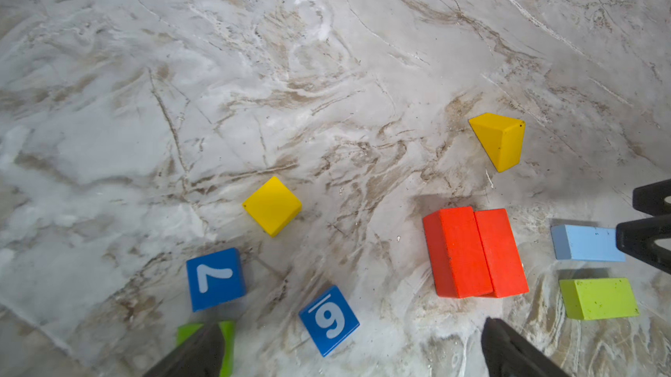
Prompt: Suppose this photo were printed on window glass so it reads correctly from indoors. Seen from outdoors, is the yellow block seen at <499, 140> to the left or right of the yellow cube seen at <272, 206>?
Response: left

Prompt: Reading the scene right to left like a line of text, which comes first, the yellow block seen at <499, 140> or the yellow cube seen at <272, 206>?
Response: the yellow block

